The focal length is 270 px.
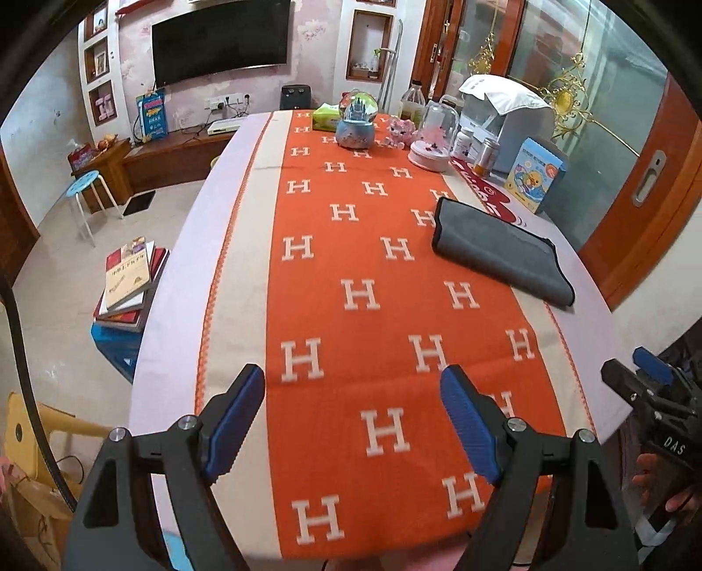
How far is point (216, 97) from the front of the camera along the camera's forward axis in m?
1.556

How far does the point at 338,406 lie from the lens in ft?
0.866

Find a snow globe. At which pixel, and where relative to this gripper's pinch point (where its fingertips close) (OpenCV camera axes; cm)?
[358,120], offset (2.2, -47.9, 44.5)

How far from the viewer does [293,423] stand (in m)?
0.248

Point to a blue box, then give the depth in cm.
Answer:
(537, 174), 51.8 cm

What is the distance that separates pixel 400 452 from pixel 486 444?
205mm

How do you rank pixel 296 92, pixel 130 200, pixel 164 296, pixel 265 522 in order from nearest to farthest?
1. pixel 265 522
2. pixel 164 296
3. pixel 296 92
4. pixel 130 200

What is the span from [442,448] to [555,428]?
181 mm

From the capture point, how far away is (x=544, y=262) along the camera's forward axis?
436 mm

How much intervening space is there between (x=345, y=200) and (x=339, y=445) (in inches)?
15.77

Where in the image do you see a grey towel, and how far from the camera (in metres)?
[500,250], 0.425 metres

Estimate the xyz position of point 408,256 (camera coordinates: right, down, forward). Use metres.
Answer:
(0.091, -0.063, 0.406)

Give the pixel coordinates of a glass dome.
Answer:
[432,138]

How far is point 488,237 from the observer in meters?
0.446

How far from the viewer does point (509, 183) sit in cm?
61.2

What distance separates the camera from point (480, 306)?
1.191 ft

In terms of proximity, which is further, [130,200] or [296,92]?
[130,200]

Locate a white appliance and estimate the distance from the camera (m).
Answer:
[504,114], 0.532 m

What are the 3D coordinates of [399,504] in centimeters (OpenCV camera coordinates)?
(4.9, 20.4, 20.6)

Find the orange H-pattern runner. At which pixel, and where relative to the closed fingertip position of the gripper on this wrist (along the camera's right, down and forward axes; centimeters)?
(373, 281), offset (3.3, -5.7, 23.8)

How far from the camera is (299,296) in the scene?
341 mm

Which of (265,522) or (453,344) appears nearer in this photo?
(265,522)

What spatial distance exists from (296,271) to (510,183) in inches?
25.19
